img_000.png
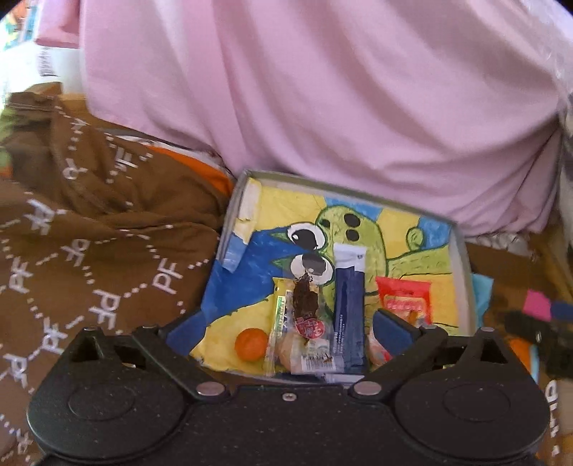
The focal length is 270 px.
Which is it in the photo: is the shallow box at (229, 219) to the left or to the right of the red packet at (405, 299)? left
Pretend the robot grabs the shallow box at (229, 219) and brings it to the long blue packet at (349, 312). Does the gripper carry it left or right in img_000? right
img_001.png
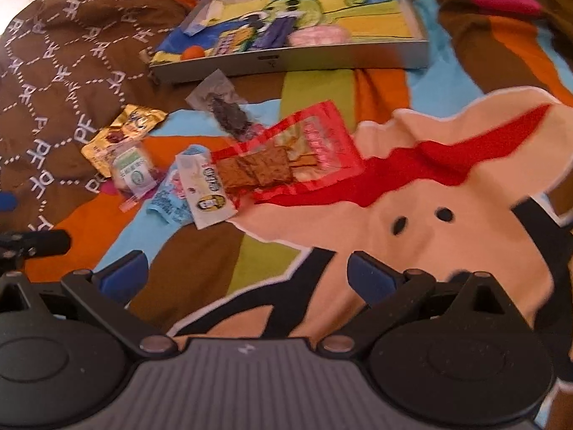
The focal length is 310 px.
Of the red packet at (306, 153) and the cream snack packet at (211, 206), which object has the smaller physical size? cream snack packet
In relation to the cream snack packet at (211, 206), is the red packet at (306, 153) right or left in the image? right
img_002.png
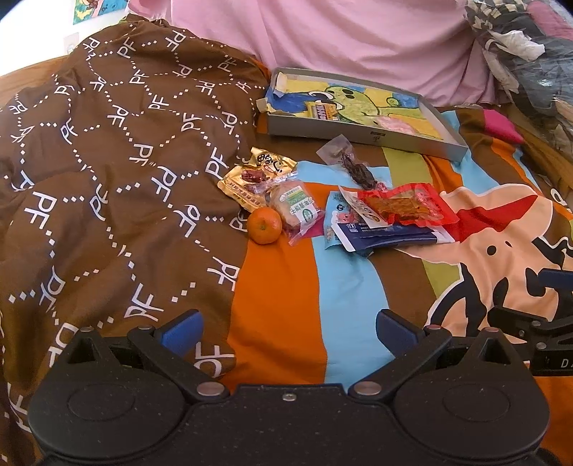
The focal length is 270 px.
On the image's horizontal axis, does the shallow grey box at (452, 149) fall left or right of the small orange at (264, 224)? right
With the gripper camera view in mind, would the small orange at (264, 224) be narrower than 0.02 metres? No.
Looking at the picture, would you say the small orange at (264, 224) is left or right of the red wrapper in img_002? left
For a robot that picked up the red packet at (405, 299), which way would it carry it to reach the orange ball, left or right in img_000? left
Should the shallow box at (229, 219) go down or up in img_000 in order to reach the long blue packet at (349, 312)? down
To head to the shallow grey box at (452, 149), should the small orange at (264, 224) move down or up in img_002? up
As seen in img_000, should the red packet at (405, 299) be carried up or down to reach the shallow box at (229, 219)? up
